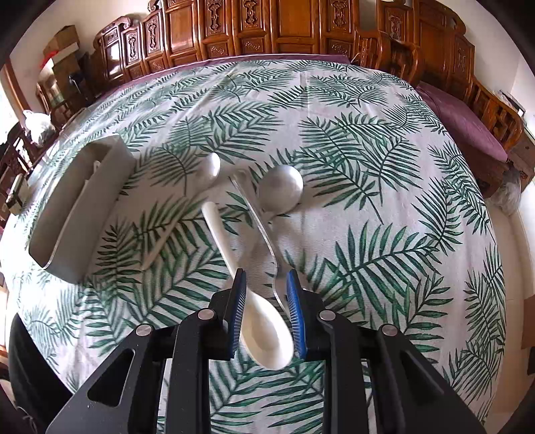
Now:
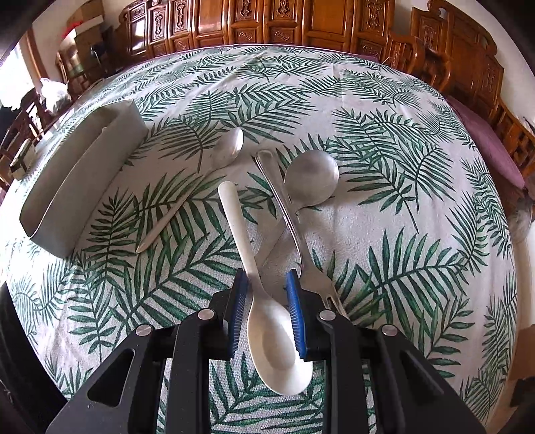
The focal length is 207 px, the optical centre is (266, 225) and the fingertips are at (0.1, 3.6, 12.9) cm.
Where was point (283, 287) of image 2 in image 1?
[264, 283]
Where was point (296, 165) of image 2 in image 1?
[266, 180]
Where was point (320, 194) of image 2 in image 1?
[287, 204]
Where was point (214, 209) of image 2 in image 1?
[201, 226]
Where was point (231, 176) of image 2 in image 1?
[213, 196]
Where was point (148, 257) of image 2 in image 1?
[152, 273]
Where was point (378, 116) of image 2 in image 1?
[343, 120]
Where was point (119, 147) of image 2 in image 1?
[113, 180]
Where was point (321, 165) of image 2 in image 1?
[287, 179]
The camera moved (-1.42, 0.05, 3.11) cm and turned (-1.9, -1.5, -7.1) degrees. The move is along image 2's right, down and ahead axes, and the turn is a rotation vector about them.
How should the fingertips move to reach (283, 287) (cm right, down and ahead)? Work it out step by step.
Match in image 1: (264, 283)
Lens distortion: too large to triangulate
Estimated depth ≈ 13.0 cm
Right of the camera = (x - centre x) × depth / focal length = (283 - 266) × 13.0 / 207 = 1.1 cm
Down from the camera = (y - centre y) × depth / focal length = (287 - 225) × 13.0 / 207 = 3.9 cm
From the fingertips = (right, down, depth) - fingertips = (1.1, 3.9, 13.0) - (0.1, 3.6, 12.9) = (1.0, 0.3, 0.1) cm
If I closed now, would that point be between the fingertips? yes
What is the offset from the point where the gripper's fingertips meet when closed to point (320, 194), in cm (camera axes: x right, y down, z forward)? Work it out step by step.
Match in image 1: (287, 204)
Lens distortion: too large to triangulate
Estimated depth ≈ 15.5 cm
Right of the camera ≈ 4.2 cm
Down from the camera ≈ -2.4 cm
From the fingertips = (right, down, depth) - fingertips = (4.2, -2.4, 15.5) - (0.1, 3.6, 12.9) = (4.1, -6.0, 2.6) cm
If I closed now, would that point be between the fingertips? no
